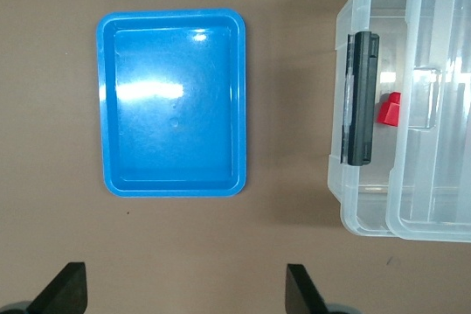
Please say whether the blue tray at pixel column 172, row 105 is narrow enough for gripper fingers that open to 65cm.
Answer:
Yes.
To get to the blue tray at pixel column 172, row 105 in this view, which way must the red block at pixel column 389, row 108 slide, left or right?
Answer:
Left.
